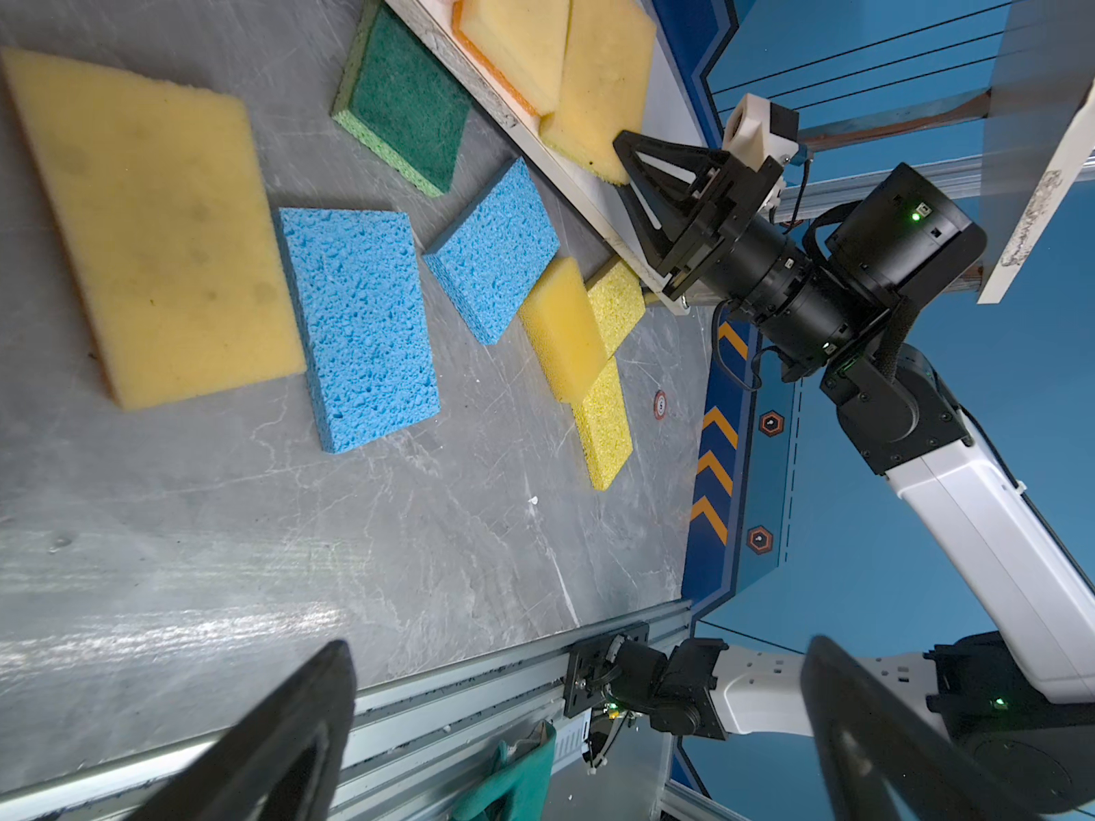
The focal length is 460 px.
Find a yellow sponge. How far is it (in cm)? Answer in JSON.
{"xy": [558, 317], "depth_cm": 39.8}
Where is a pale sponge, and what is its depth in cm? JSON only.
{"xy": [142, 149], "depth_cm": 17.4}
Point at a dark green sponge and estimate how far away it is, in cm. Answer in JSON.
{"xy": [402, 104], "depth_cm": 26.6}
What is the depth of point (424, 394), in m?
0.299
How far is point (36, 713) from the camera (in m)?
0.175
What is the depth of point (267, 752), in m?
0.067
